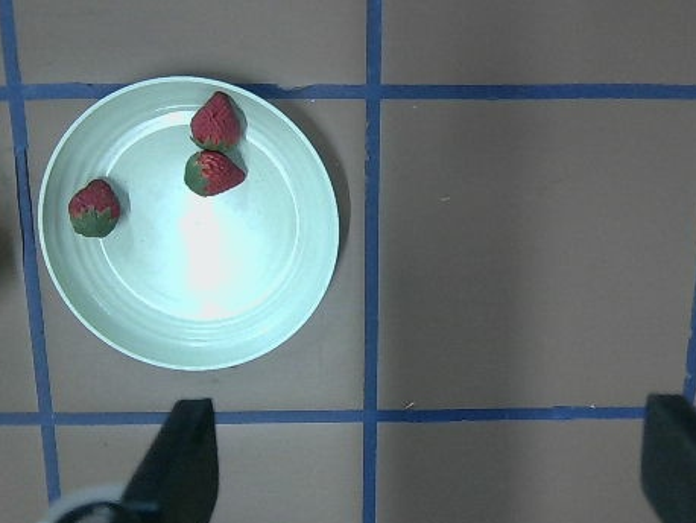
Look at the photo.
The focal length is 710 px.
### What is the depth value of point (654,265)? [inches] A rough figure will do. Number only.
20

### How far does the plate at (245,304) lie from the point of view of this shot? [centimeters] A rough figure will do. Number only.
50

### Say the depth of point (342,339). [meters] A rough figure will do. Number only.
0.52

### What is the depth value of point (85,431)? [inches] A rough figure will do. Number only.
21

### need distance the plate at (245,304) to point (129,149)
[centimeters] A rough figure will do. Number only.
13

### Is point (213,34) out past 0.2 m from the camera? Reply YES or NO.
YES

